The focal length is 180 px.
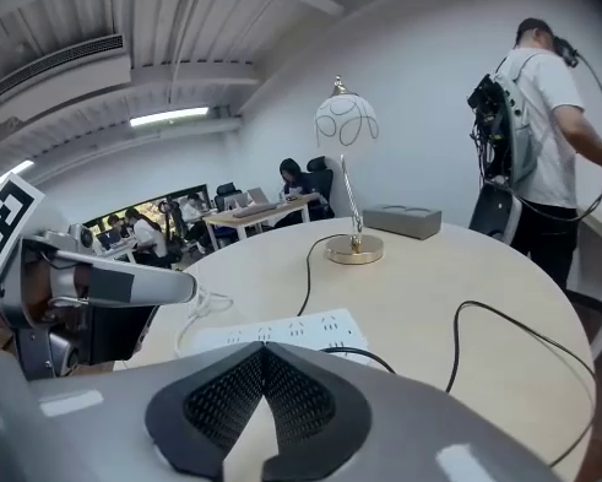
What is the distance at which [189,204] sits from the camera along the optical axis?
293.0 cm

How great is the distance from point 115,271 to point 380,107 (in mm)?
2069

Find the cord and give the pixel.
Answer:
[308,282]

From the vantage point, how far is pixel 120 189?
2.366 metres

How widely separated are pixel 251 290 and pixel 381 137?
6.029 ft

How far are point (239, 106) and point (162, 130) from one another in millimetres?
1418

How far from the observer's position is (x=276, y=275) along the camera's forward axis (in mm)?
422

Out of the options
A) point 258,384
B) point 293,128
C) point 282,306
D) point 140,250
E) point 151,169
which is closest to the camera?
point 258,384

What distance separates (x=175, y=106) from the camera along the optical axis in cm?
234.7

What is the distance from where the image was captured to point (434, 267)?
359mm

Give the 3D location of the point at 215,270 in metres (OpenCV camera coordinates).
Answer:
(-0.249, 0.084, 0.495)

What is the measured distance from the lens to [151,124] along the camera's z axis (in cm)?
227.6

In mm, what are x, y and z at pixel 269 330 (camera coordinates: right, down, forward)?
(-38, 114, 216)

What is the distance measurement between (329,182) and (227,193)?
1.520 meters

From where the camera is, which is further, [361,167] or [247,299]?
[361,167]

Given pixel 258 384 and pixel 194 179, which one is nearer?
pixel 258 384

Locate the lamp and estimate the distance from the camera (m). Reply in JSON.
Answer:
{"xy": [347, 122], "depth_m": 0.291}

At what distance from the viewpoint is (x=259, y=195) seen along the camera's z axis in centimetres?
169.1

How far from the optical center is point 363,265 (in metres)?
0.414
